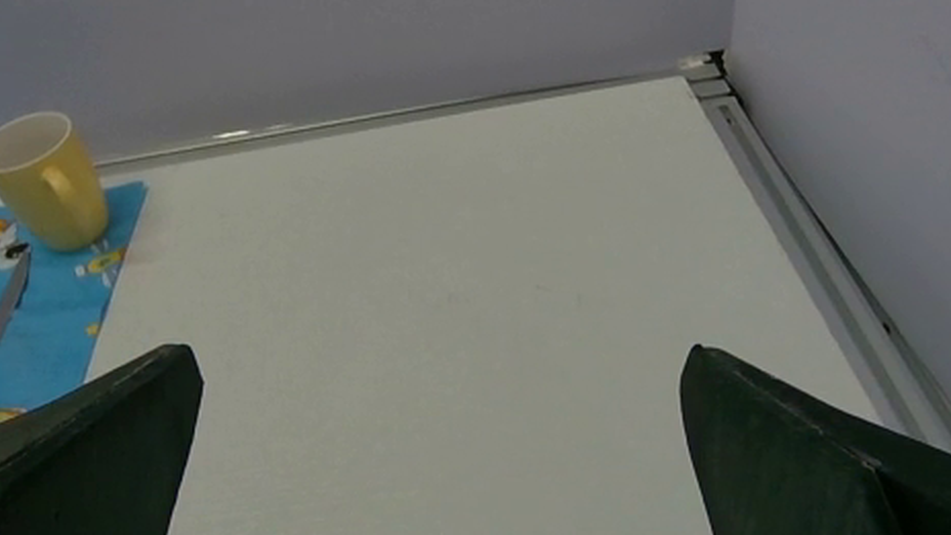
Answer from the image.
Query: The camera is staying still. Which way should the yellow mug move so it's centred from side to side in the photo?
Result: right
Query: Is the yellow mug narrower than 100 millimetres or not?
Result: yes
